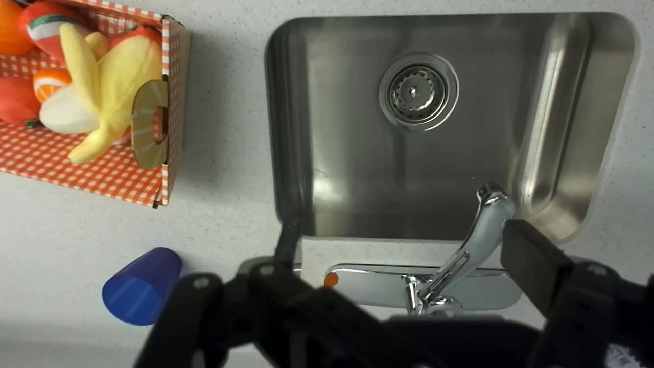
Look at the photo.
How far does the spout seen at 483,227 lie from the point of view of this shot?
30.8 cm.
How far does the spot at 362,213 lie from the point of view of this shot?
61.7 cm.
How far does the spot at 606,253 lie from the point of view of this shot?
47.0 cm.
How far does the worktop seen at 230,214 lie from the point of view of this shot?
49.2 cm.
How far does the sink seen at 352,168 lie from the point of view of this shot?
61.8 cm.
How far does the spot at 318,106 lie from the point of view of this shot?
57.9 cm.
